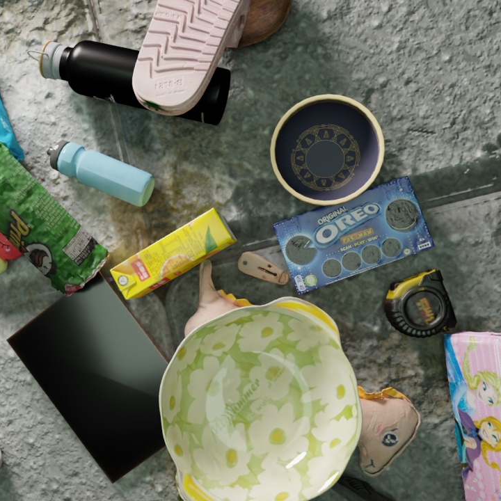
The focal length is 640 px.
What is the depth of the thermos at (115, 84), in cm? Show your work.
Opposite edges: (28, 53), (227, 98)
Physical span parallel to the image plane ≈ 22.9 cm
Span in the image = √((227 - 28)² + (98 - 53)²) = 204 px
Depth = focal length · physical span / span in the image = 640 · 22.9 / 204 = 71.8 cm
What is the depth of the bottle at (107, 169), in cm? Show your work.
Opposite edges: (47, 150), (152, 193)
Physical span parallel to the image plane ≈ 12.9 cm
Span in the image = √((152 - 47)² + (193 - 150)²) = 113 px
Depth = focal length · physical span / span in the image = 640 · 12.9 / 113 = 73.1 cm
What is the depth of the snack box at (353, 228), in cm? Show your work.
Opposite edges: (285, 261), (421, 211)
Physical span parallel to the image plane ≈ 15.6 cm
Span in the image = √((421 - 285)² + (261 - 211)²) = 145 px
Depth = focal length · physical span / span in the image = 640 · 15.6 / 145 = 68.9 cm
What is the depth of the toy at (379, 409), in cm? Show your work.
Opposite edges: (199, 278), (411, 442)
Physical span parallel to the image plane ≈ 28.5 cm
Span in the image = √((411 - 199)² + (442 - 278)²) = 268 px
Depth = focal length · physical span / span in the image = 640 · 28.5 / 268 = 68.1 cm
